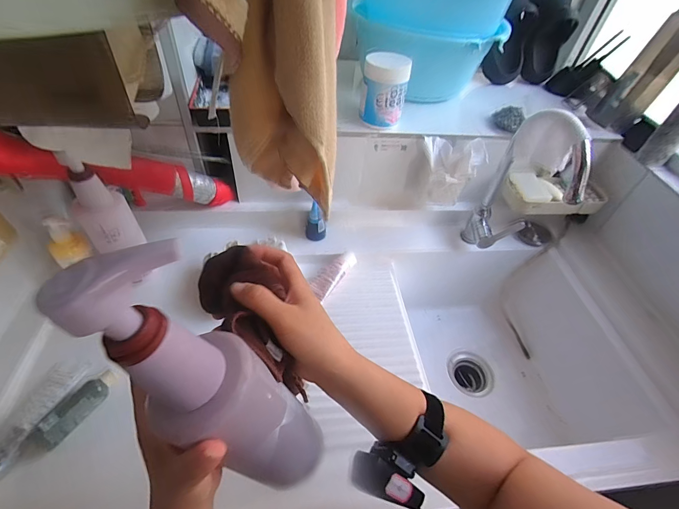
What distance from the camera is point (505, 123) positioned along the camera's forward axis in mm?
715

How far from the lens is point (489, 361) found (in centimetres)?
84.9

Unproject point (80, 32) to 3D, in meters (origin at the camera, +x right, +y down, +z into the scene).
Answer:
(-0.181, -0.155, 0.241)

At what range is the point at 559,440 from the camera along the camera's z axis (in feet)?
2.41

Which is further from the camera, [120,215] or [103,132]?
[120,215]

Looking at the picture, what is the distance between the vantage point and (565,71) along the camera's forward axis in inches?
33.88

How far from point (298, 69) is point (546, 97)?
862mm

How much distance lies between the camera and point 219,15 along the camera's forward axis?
0.20m

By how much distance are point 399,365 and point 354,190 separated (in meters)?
0.39

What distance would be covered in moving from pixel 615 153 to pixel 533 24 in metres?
0.37

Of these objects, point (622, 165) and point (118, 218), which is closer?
point (118, 218)

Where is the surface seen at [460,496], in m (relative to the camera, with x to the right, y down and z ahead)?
(0.112, 0.224, 0.318)

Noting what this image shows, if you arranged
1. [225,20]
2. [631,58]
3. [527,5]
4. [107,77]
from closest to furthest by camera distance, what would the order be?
[225,20], [107,77], [631,58], [527,5]

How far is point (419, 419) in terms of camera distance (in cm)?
31.2

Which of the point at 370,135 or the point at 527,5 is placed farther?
the point at 527,5

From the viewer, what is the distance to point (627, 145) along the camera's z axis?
0.72 metres

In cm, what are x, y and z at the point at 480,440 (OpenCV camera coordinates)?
(13.0, 17.2, 31.8)

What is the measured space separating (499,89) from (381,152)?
0.42 metres

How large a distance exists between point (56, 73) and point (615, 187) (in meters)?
0.96

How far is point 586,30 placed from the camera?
0.88 m

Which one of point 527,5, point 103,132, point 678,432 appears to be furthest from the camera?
point 527,5

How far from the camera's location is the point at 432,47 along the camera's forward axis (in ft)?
2.34

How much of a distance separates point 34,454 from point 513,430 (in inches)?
34.88
